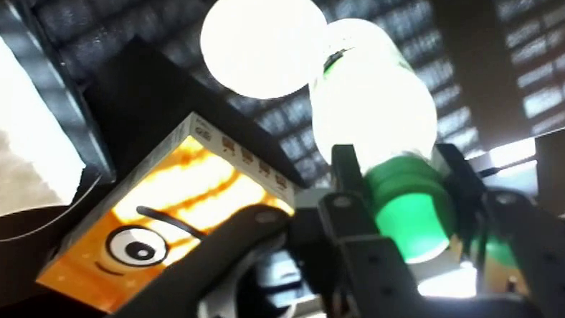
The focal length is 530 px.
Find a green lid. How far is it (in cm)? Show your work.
Location: (412, 204)
Opposite edges: (391, 159), (432, 256)
Size in the image = √((432 − 391)² + (256 − 159)²) = 105 px
True size ≈ 3.0 cm
Distance = focal length × true size / size in the image = 530 × 3.0 / 105 = 15.1 cm
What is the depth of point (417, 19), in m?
0.56
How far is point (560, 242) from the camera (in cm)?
10.3
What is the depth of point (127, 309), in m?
0.09
